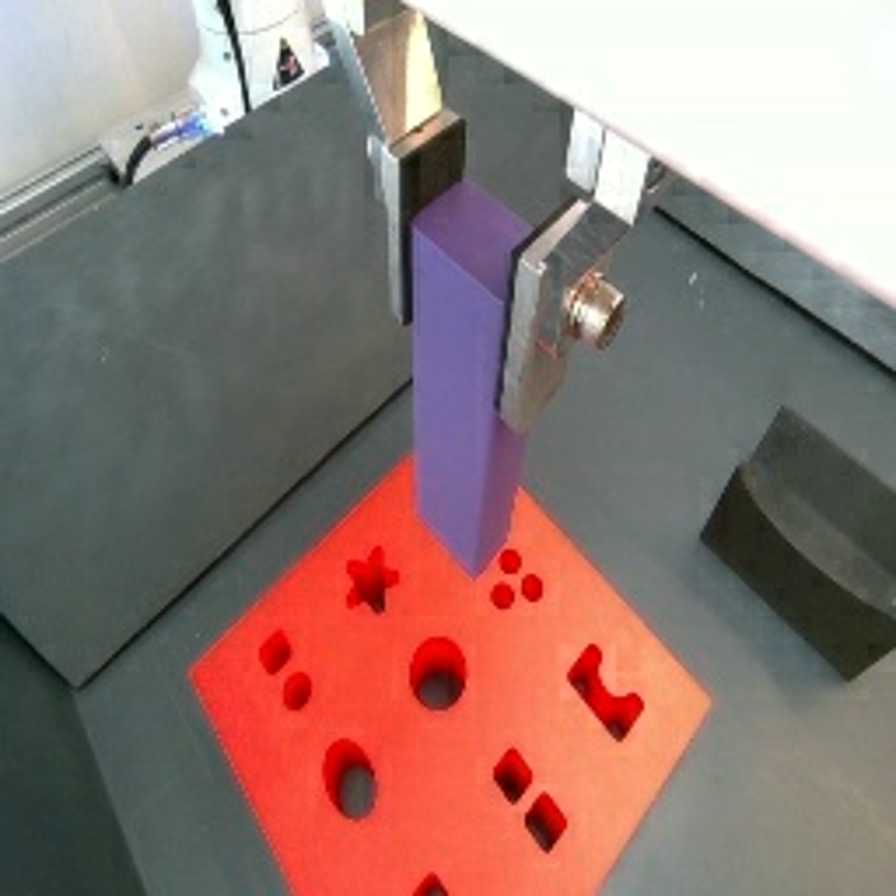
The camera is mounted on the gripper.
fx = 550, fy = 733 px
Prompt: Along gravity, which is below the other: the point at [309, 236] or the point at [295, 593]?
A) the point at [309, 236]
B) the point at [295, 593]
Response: B) the point at [295, 593]

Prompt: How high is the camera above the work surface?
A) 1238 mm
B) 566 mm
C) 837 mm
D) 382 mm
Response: D) 382 mm

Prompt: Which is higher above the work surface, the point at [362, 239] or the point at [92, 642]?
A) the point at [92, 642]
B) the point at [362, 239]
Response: B) the point at [362, 239]

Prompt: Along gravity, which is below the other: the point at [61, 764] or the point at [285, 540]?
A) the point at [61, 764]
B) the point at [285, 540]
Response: B) the point at [285, 540]

